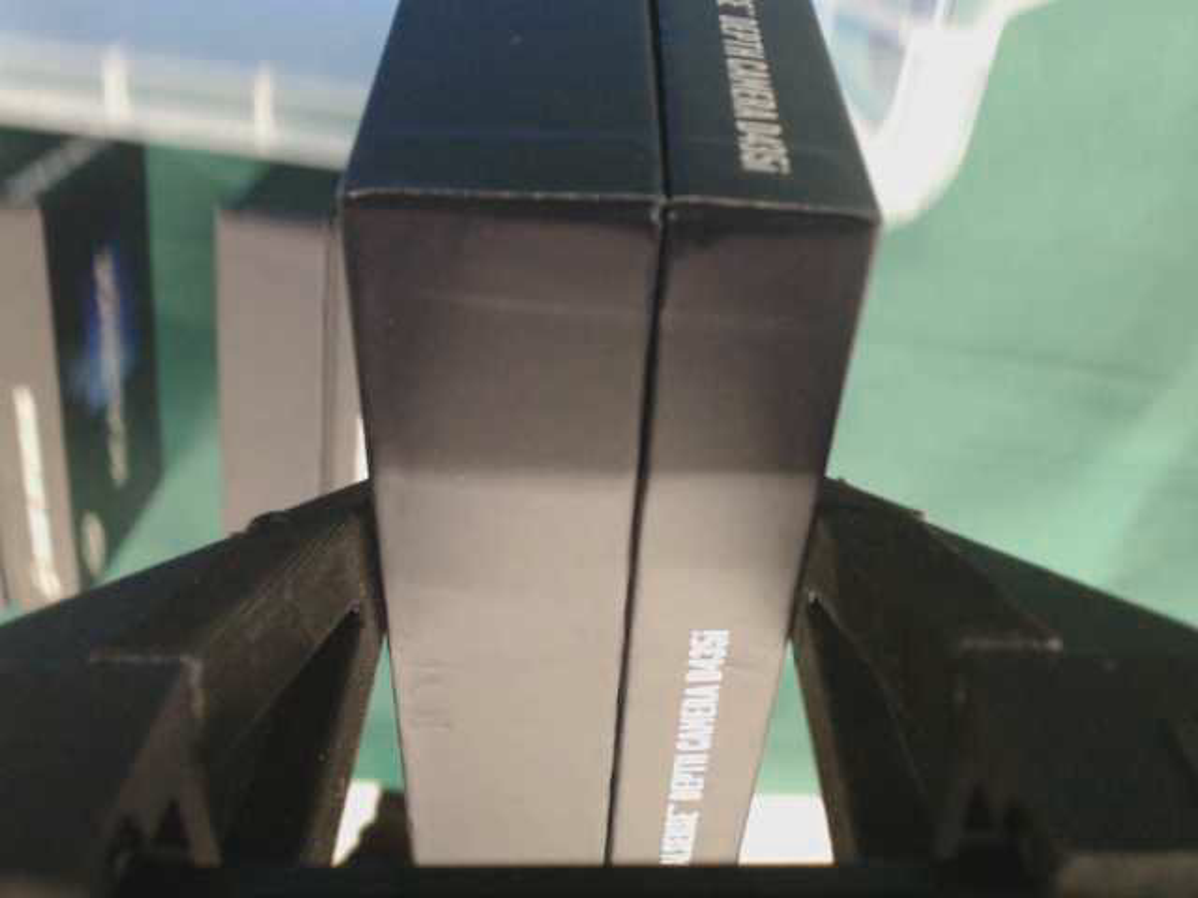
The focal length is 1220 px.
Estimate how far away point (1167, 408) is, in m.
0.458
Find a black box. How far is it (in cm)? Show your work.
Pixel: (599, 468)
Edge pixels: (367, 433), (832, 433)
Size in the image = 832 - 367 = 465 px
Physical size: about 4.7 cm
Depth = focal length * physical size / size in the image = 1220 * 4.7 / 465 = 12.3 cm
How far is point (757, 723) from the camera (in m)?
0.154
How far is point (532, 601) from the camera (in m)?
0.141
